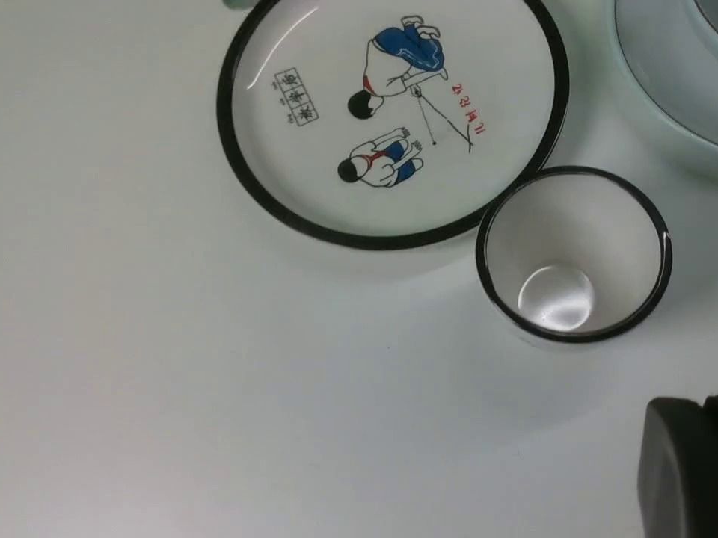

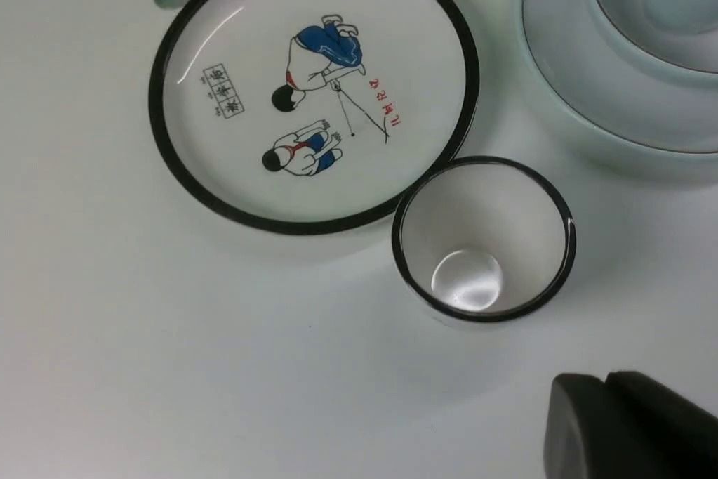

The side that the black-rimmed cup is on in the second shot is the right.
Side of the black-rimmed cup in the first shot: right.
